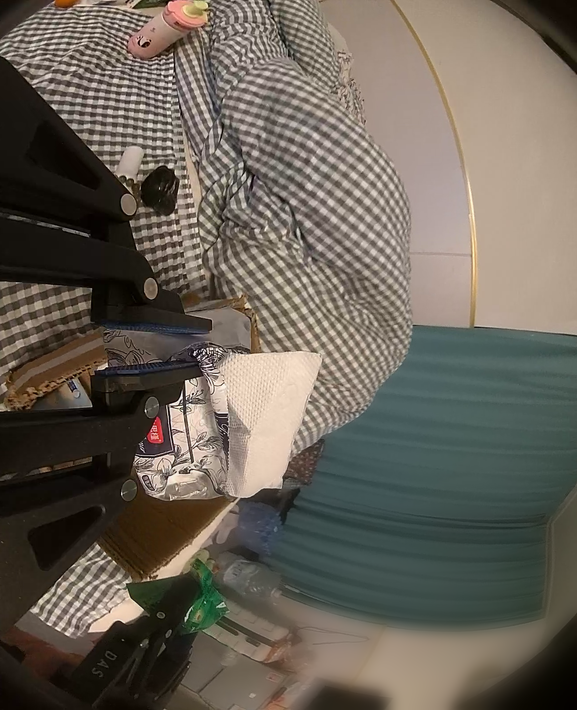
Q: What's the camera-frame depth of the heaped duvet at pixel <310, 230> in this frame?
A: 391 millimetres
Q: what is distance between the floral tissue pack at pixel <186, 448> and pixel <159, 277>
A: 311 millimetres
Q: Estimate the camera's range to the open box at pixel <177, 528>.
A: 253 millimetres
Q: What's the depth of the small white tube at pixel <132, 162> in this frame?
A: 279 millimetres
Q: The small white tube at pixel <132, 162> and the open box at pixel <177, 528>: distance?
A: 472 millimetres
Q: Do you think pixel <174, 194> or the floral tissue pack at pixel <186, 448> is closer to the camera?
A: the floral tissue pack at pixel <186, 448>
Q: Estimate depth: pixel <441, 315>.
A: 1071 millimetres
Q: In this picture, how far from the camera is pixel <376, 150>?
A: 316 millimetres
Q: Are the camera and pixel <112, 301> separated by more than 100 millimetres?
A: no
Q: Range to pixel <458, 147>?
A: 716 millimetres
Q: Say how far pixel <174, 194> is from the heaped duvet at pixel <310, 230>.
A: 218 millimetres
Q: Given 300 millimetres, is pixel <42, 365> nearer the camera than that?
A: yes
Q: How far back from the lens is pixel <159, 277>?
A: 377 millimetres
